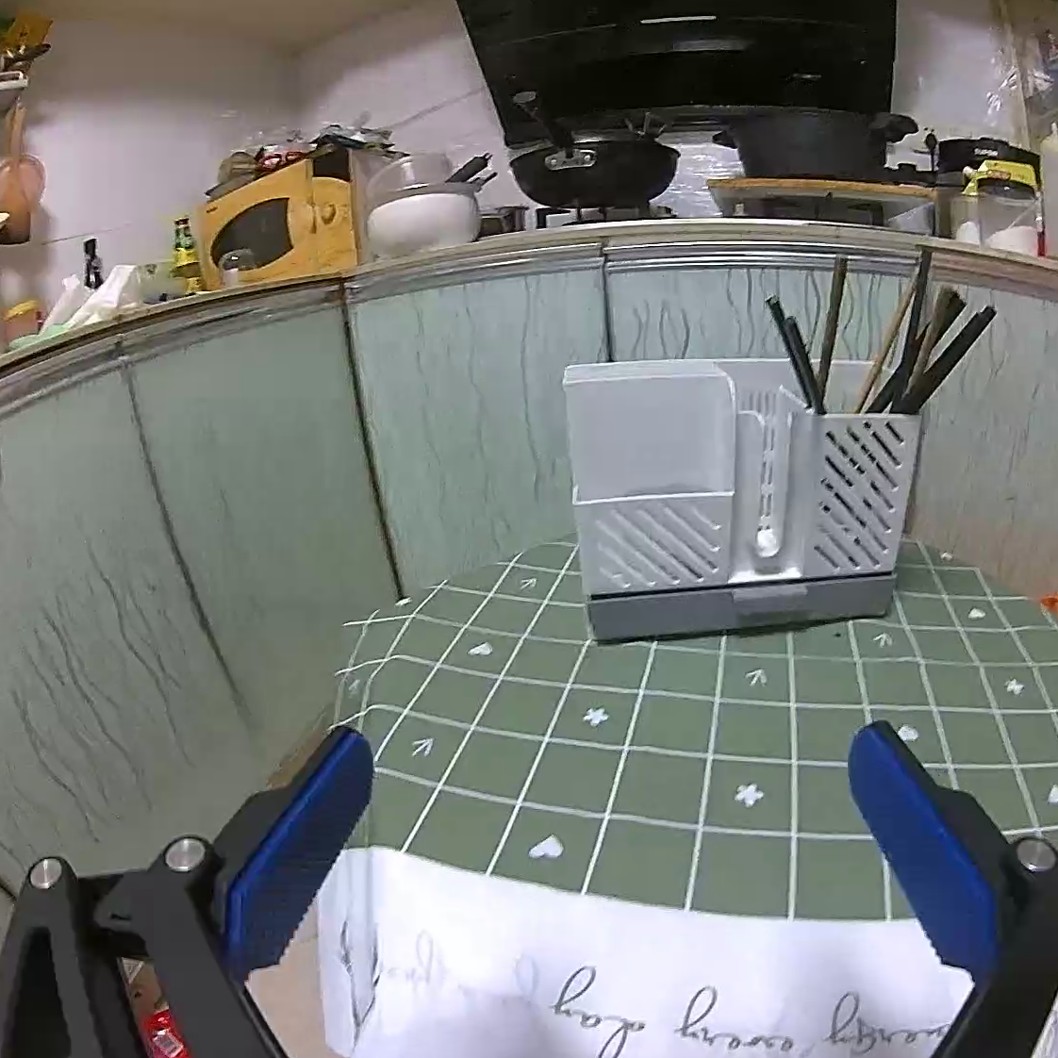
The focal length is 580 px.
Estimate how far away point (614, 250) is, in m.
0.724
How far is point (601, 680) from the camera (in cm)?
38.2
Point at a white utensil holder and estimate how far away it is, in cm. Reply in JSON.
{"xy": [708, 480], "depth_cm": 37.5}
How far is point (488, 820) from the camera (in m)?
0.284
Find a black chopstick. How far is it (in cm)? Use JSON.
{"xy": [981, 318], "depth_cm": 28.8}
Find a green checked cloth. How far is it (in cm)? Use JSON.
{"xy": [677, 773], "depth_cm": 30.8}
